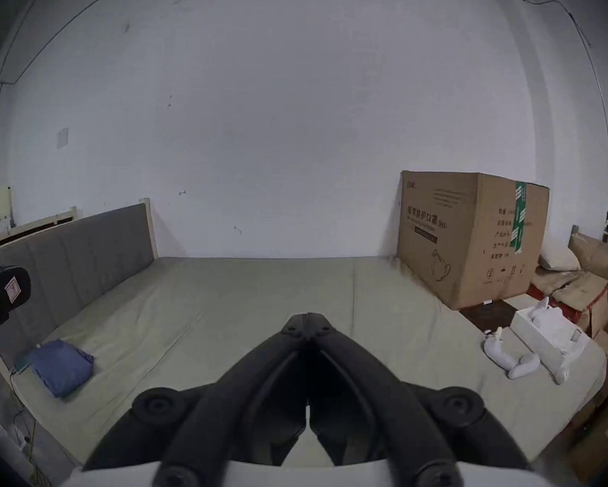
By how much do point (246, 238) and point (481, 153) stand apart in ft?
5.18

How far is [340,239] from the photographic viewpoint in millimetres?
1205

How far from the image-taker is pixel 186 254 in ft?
4.00

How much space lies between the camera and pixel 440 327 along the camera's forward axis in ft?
1.92

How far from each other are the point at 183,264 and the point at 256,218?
1.627 feet

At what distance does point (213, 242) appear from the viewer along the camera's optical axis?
1201mm

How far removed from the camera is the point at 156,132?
0.99m

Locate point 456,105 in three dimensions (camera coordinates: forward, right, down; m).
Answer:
(0.921, 0.937, -0.819)

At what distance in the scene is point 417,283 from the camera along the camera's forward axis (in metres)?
0.89

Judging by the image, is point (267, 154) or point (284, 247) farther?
point (284, 247)

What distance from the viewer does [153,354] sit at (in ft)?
1.52

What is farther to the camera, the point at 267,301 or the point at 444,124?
the point at 444,124

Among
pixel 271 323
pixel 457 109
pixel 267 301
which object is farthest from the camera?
pixel 457 109

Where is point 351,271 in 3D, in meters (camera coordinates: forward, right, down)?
(1.036, 0.233, 0.140)

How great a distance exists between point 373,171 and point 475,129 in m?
0.80

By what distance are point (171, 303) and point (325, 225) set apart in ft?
2.78

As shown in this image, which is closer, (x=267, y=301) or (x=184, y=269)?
(x=267, y=301)

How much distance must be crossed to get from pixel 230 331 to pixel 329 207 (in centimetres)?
80.1

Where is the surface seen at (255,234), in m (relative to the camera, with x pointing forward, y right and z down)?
(1.191, -0.270, -0.046)

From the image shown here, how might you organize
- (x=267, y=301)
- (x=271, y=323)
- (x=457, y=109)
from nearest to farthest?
(x=271, y=323), (x=267, y=301), (x=457, y=109)

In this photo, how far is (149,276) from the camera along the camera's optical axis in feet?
3.05

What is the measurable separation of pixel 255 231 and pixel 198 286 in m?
0.45

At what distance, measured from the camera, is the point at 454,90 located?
88.6cm
